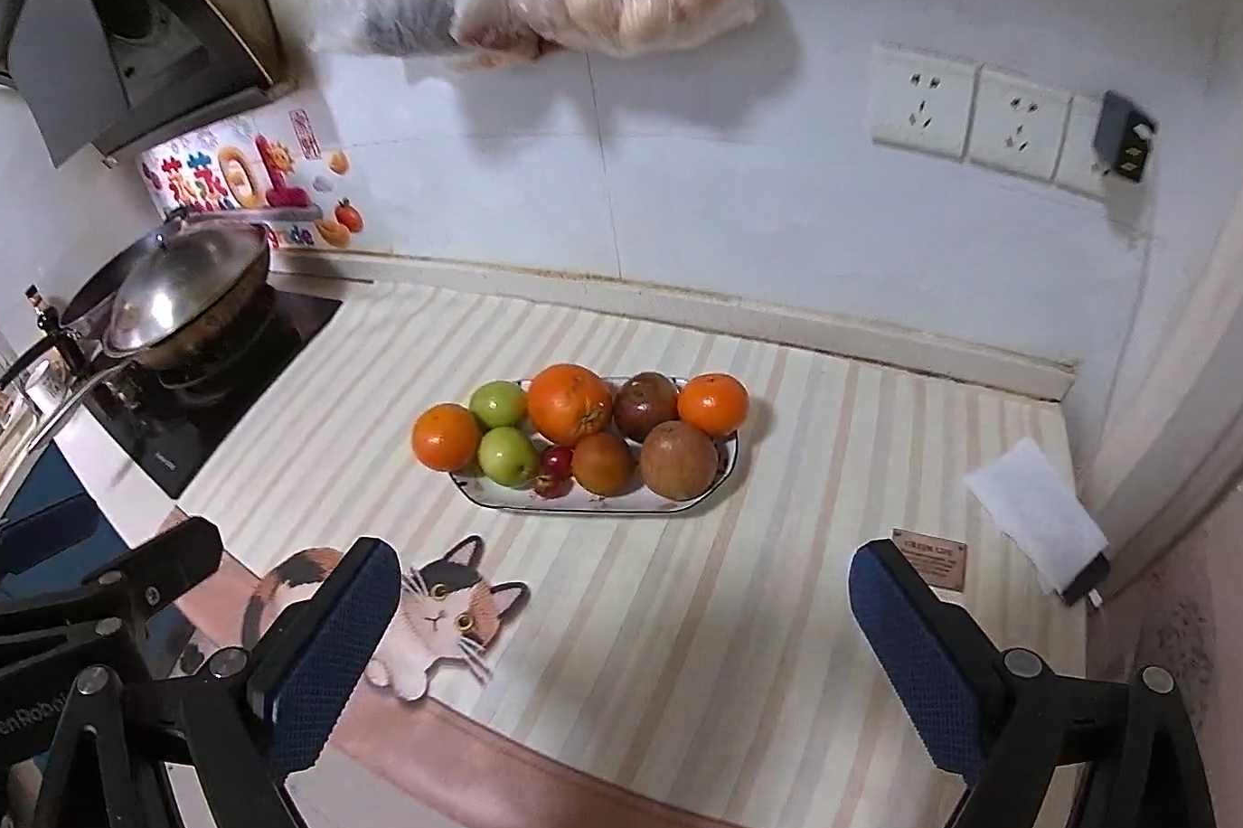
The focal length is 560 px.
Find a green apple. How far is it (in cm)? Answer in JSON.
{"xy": [508, 458], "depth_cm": 49.0}
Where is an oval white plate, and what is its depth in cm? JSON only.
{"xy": [638, 503], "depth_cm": 49.1}
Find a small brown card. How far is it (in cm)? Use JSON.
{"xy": [940, 560], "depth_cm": 41.7}
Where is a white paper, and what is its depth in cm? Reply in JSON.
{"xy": [1021, 491], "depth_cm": 43.1}
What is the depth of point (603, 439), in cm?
48.3
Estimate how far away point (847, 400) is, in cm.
55.5
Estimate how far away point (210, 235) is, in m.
0.659
